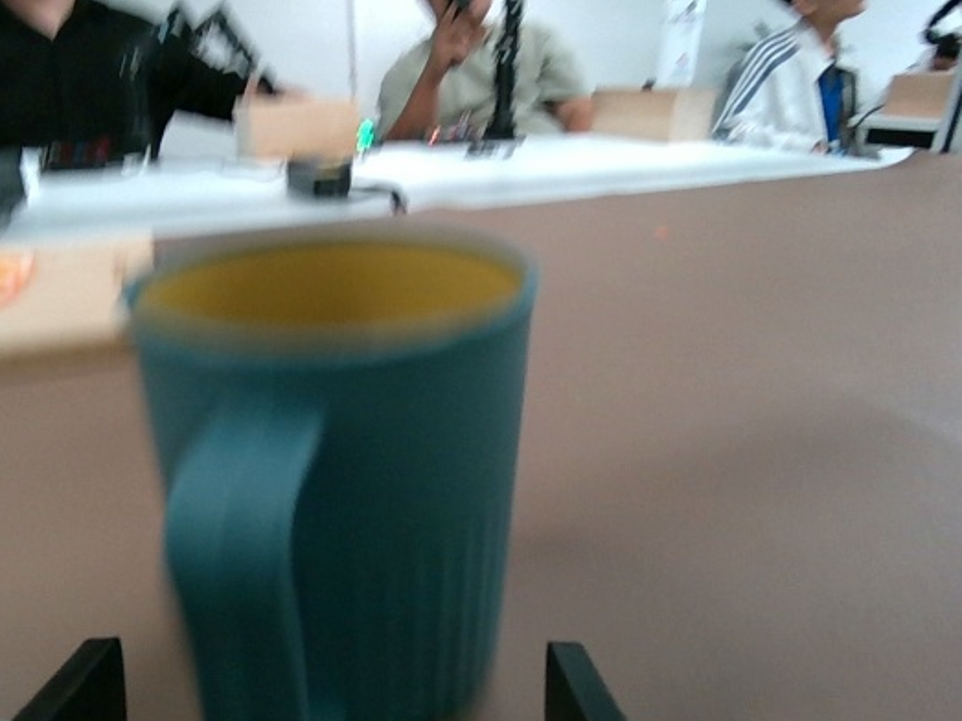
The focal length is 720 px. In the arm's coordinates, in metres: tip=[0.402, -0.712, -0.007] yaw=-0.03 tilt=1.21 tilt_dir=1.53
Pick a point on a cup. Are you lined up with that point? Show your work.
Cup: at (337, 514)
Where the gripper would land if lowered vertically: (334, 689)
Error right in the image ≈ 0.003 m
Error up in the image ≈ -0.016 m, after correcting for the viewing angle (in raw pixels, the point is above the landing spot)
Image right, in the arm's axes = (cos(yaw), sin(yaw)) = (cos(-0.03), sin(-0.03)) = (1.000, -0.030)
Image up, in the arm's axes = (-sin(yaw), cos(yaw)) = (0.030, 1.000)
Move = error right × image right + error up × image up = 0.003 × (1.000, -0.030) + (-0.016) × (0.030, 1.000) = (0.003, -0.016) m
New position = tip + move = (0.402, -0.712) + (0.003, -0.016) = (0.405, -0.728) m
Length of the move = √(0.003² + (-0.016)²) = 0.016 m
Lined up (within 0.02 m)? 0.016 < 0.02, so yes
